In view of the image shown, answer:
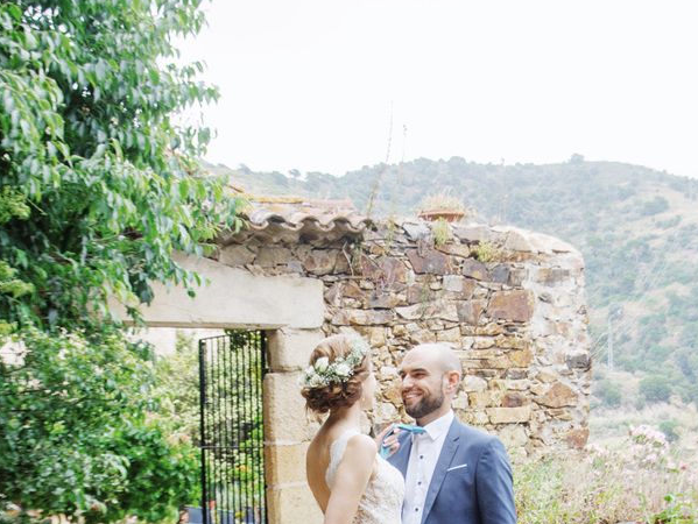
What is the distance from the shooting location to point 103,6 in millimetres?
3999

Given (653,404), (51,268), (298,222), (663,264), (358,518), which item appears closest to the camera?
(358,518)

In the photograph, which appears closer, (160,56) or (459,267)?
(160,56)

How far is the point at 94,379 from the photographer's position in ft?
12.1

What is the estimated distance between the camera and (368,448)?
2289mm

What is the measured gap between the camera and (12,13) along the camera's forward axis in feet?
10.8

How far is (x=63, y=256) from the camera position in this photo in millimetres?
3921

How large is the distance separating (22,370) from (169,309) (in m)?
1.52

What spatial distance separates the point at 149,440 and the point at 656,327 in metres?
11.7

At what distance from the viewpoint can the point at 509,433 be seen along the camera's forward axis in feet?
20.1

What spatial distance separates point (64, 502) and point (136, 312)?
116cm

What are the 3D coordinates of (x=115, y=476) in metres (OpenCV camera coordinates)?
(-1.22, 1.13, 4.04)

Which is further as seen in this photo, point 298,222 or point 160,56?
point 298,222

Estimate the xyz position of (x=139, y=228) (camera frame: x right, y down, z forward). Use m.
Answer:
(-1.11, -0.18, 4.09)

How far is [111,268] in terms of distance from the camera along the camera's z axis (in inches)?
155

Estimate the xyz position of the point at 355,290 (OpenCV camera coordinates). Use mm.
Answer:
(52, 212, 5745)

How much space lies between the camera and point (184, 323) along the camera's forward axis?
5.16m

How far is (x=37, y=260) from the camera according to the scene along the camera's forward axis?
13.0 feet

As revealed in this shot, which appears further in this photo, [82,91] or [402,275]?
[402,275]

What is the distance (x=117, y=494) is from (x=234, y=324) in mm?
1391

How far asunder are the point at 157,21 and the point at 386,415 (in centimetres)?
317

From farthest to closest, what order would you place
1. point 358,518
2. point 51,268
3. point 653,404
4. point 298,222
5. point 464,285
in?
point 653,404 > point 464,285 > point 298,222 > point 51,268 > point 358,518

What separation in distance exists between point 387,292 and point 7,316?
2.83 metres
